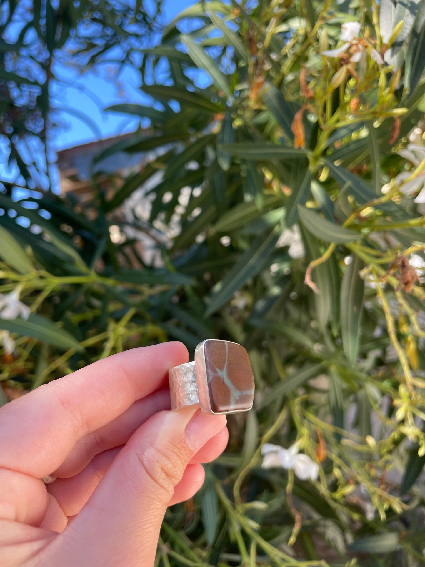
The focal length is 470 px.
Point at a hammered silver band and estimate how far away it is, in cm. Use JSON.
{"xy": [183, 385], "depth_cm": 13.3}
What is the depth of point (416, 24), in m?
0.14
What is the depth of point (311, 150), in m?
0.18
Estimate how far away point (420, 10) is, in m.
0.14
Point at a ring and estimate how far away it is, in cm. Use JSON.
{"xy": [213, 379], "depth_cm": 12.3}
